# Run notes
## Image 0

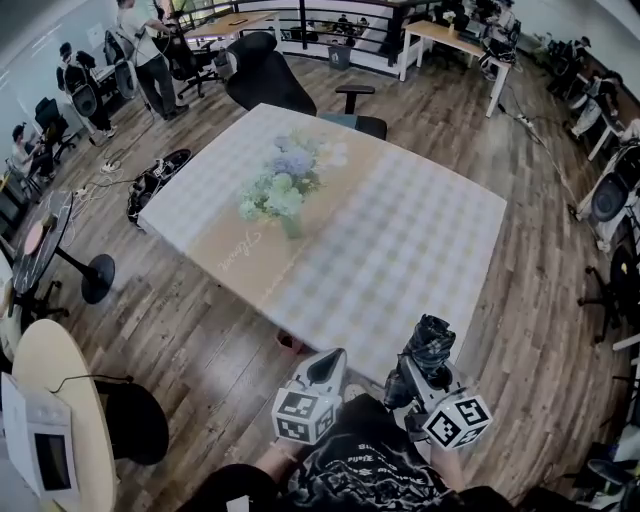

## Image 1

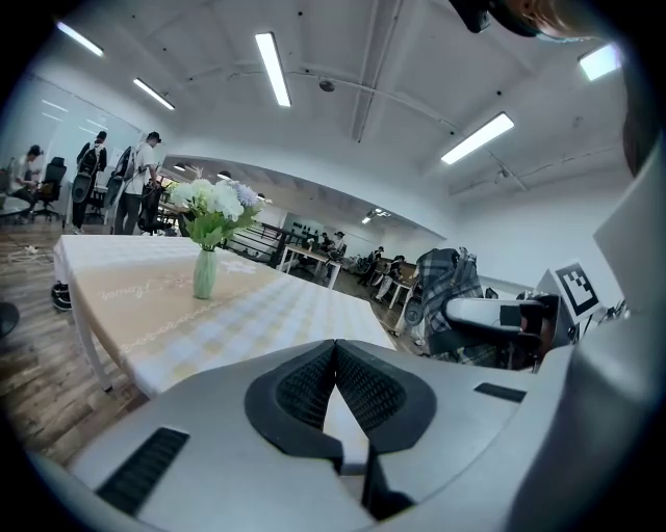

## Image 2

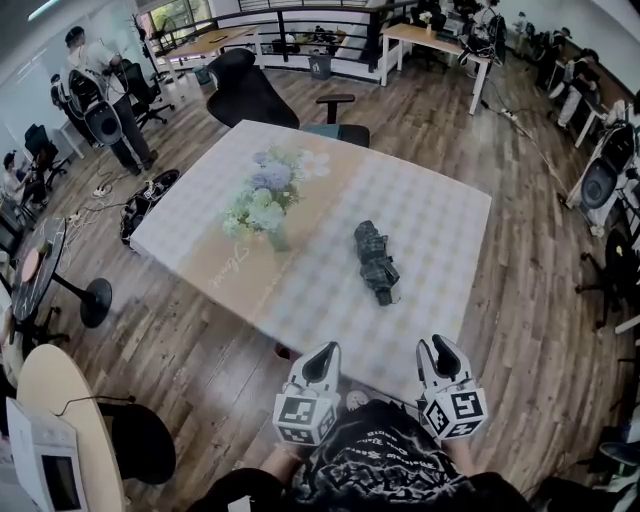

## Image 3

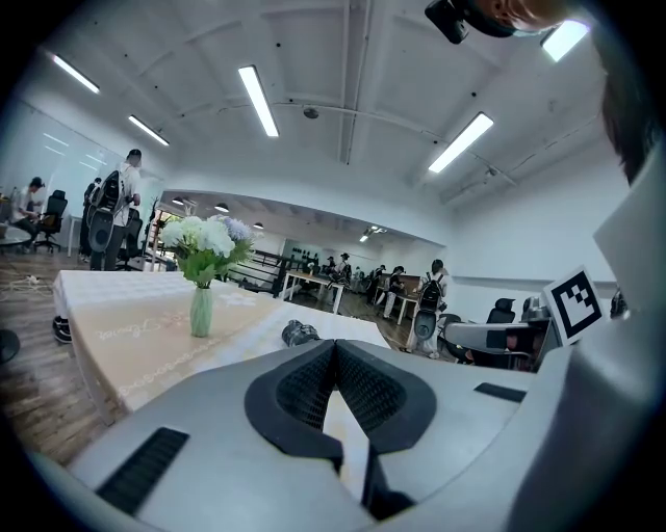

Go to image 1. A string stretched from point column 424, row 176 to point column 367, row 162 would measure 1.43 m.
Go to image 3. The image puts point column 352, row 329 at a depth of 0.71 m.
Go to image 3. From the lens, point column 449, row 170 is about 2.59 m away.
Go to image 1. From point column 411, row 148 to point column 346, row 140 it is 1.49 m.
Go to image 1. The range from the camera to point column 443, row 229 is 3.38 m.
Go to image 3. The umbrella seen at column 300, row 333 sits 0.40 m from the camera.
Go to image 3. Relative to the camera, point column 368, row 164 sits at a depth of 3.37 m.
